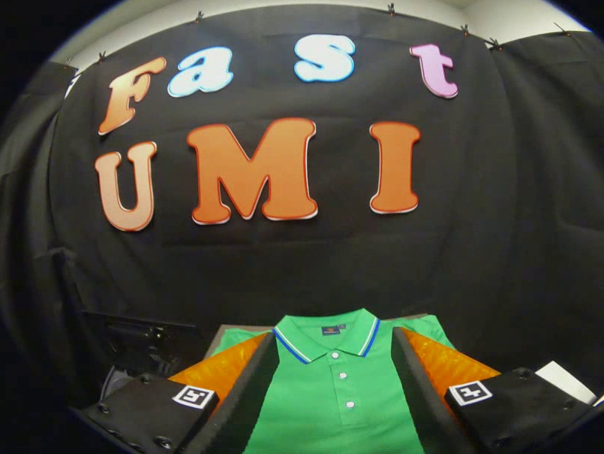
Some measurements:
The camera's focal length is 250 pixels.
What's the range from the camera to the green polo shirt @ (335, 406)?

Around 22 centimeters.

Can you tell how far point (446, 273) is from the camera?

It's roughly 77 centimeters from the lens.

how far the green polo shirt @ (335, 406) from point (142, 175)

Just about 85 centimeters.

I wonder if point (190, 216) is further away from the camera than point (348, 403). Yes or no?

yes

Let me know the depth of point (142, 175).

Estimated at 67 centimeters.

Compute the depth of point (188, 128) in camera coordinates.

I'd say 65 centimeters.

What is the true 3D distance from point (348, 403) to point (190, 216)?

~69 centimeters

